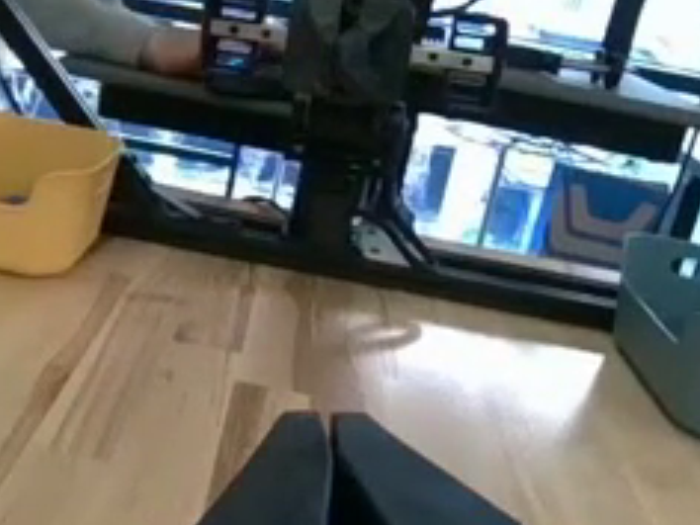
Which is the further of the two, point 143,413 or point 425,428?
point 425,428

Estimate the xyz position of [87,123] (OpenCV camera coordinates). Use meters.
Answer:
(-0.203, -0.107, 0.730)

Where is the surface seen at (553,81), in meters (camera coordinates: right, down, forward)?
(0.224, -0.203, 1.125)

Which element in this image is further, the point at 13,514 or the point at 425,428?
the point at 425,428

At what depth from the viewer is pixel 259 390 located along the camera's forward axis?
21.63 inches

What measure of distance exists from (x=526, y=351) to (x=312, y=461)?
24.79 inches

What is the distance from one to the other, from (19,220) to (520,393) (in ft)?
1.11

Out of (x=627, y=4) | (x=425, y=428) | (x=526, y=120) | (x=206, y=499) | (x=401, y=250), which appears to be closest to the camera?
(x=206, y=499)

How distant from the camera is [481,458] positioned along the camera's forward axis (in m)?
0.53

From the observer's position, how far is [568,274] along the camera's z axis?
85.4 centimetres

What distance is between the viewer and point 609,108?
1.12 metres

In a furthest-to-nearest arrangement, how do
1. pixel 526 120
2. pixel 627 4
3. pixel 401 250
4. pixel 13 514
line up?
1. pixel 627 4
2. pixel 526 120
3. pixel 401 250
4. pixel 13 514

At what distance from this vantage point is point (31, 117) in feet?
2.47

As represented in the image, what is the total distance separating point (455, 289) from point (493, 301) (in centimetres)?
3.2

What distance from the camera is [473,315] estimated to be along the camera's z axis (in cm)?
75.3

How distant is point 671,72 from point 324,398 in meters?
3.36

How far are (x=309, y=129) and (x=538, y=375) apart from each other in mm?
248

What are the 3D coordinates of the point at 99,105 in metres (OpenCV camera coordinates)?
(-0.302, -0.188, 1.139)

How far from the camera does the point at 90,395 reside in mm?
496

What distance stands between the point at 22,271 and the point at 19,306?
0.05m

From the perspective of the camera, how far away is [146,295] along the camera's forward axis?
64.7cm

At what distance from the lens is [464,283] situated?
0.78 meters
